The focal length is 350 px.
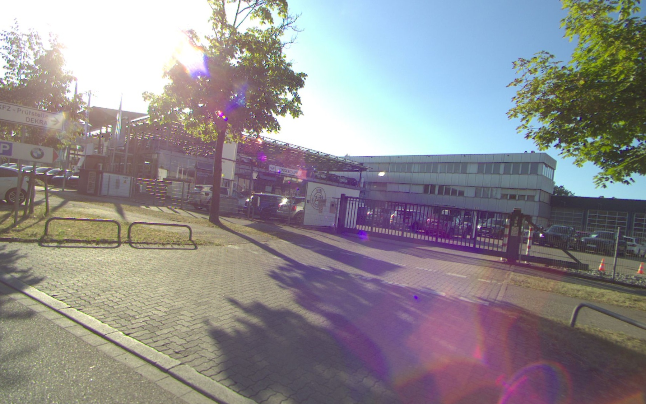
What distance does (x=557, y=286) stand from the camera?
882cm

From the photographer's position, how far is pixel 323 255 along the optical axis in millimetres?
9756

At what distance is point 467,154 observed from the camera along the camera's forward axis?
5745cm

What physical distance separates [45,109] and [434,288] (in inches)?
472

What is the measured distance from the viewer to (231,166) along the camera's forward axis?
2103cm

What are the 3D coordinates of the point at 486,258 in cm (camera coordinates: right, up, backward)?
(585, -195, -1277)

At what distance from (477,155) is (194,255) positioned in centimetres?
5605

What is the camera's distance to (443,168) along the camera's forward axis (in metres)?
61.5

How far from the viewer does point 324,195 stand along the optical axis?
695 inches

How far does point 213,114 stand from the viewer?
1369 cm

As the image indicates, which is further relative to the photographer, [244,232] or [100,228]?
[244,232]

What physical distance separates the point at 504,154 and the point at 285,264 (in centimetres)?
5400

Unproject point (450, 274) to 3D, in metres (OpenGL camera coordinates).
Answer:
(3.20, -1.75, -8.91)

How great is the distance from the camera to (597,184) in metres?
8.55

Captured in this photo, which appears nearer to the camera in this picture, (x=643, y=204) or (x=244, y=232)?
(x=244, y=232)

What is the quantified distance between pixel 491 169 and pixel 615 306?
170 feet

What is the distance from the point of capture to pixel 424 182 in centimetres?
6246

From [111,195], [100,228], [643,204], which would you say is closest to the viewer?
[100,228]

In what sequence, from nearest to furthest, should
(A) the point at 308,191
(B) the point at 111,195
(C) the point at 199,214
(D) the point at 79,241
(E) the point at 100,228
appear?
1. (D) the point at 79,241
2. (E) the point at 100,228
3. (A) the point at 308,191
4. (C) the point at 199,214
5. (B) the point at 111,195

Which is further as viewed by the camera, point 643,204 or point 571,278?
point 643,204

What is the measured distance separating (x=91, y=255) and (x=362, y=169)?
5777cm

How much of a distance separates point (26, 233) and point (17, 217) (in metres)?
2.63

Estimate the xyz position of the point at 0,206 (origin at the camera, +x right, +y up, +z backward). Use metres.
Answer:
(-12.29, -0.17, -13.24)
